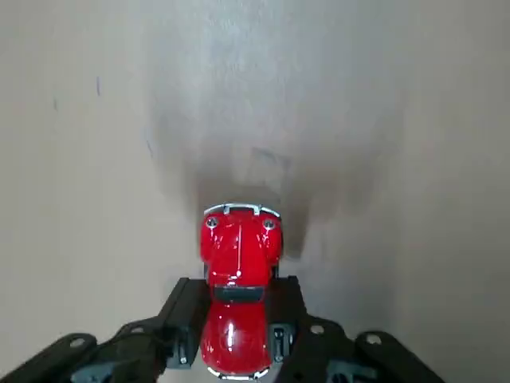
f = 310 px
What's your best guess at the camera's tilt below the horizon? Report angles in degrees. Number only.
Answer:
77
